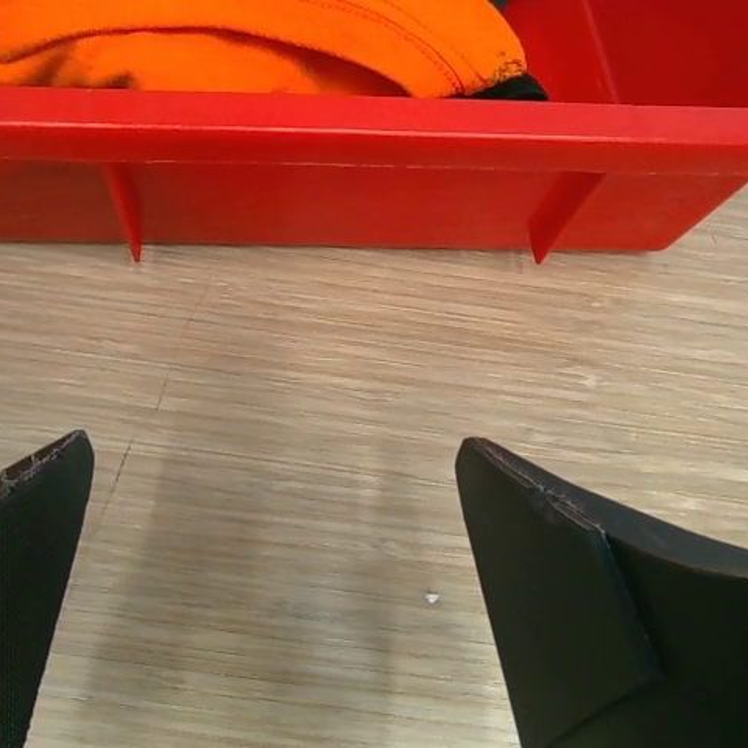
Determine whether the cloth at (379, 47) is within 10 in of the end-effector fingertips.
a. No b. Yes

b. Yes

